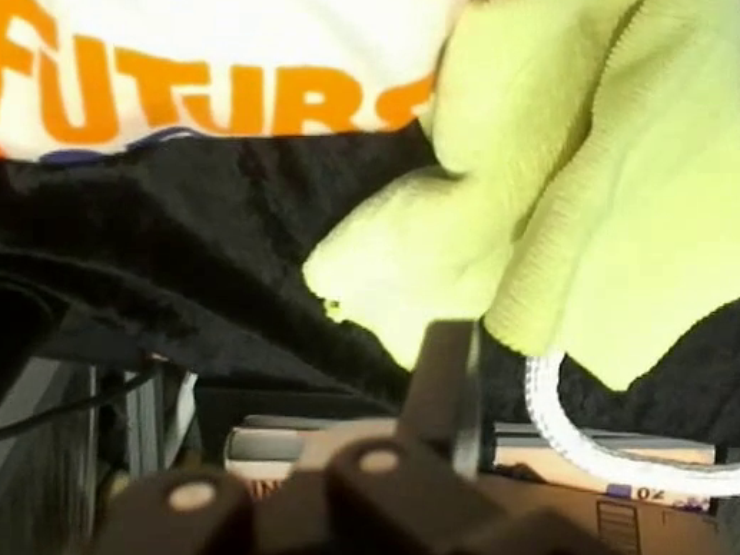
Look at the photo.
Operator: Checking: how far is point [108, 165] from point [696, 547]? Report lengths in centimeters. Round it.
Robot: 72cm
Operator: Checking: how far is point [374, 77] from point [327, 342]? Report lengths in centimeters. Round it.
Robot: 18cm
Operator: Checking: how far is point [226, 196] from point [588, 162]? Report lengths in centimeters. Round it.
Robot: 18cm
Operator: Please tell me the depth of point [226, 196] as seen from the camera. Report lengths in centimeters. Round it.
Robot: 40cm
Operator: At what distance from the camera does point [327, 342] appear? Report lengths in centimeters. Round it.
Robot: 43cm
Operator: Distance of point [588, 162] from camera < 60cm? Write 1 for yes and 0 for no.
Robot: 1
